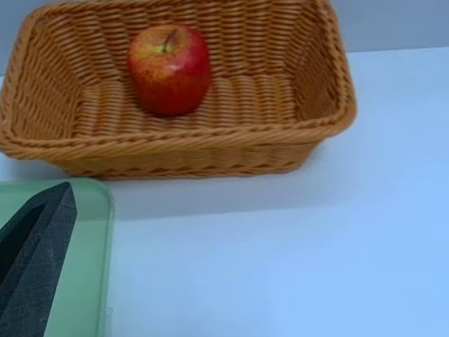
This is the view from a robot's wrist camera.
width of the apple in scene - 7.3 cm
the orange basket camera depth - 52.4 cm
